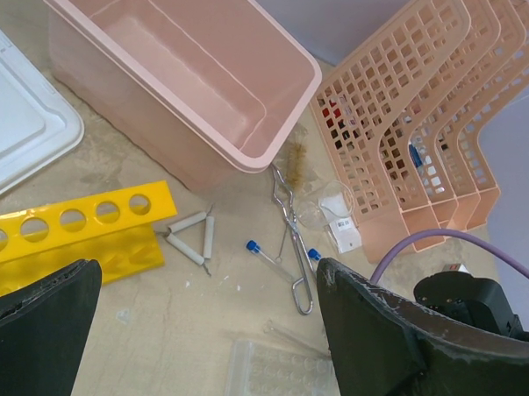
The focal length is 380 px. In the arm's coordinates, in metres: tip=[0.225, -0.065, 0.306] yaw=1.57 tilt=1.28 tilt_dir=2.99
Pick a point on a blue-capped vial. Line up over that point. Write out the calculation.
Blue-capped vial: at (261, 253)
Where the gripper would land: (88, 327)
Error right in the image: about 0.215 m
Error up in the image: about 0.107 m
Image right, in the arm's axes = (cos(yaw), sin(yaw)) = (cos(1.57), sin(1.57)) = (0.001, 1.000)
Image up, in the arm's axes = (-sin(yaw), cos(yaw)) = (-1.000, 0.001)
Move = error right * image right + error up * image up = 0.215 * (0.001, 1.000) + 0.107 * (-1.000, 0.001) = (-0.107, 0.215) m
Target = tip + move = (0.225, -0.065) + (-0.107, 0.215) = (0.118, 0.150) m
Length of the move = sqrt((-0.107)^2 + 0.215^2) = 0.240 m
Lined up already (within 0.02 m)? 0.240 >= 0.02, so no
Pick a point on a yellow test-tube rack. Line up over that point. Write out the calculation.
Yellow test-tube rack: at (33, 243)
Where the gripper would land: (88, 327)
Error right in the image: about -0.065 m
Error up in the image: about 0.056 m
Image right, in the arm's axes = (cos(yaw), sin(yaw)) = (cos(1.57), sin(1.57)) = (0.001, 1.000)
Image up, in the arm's axes = (-sin(yaw), cos(yaw)) = (-1.000, 0.001)
Move = error right * image right + error up * image up = -0.065 * (0.001, 1.000) + 0.056 * (-1.000, 0.001) = (-0.056, -0.065) m
Target = tip + move = (0.225, -0.065) + (-0.056, -0.065) = (0.169, -0.130) m
Length of the move = sqrt((-0.056)^2 + (-0.065)^2) = 0.086 m
Lined up already (within 0.02 m)? 0.086 >= 0.02, so no
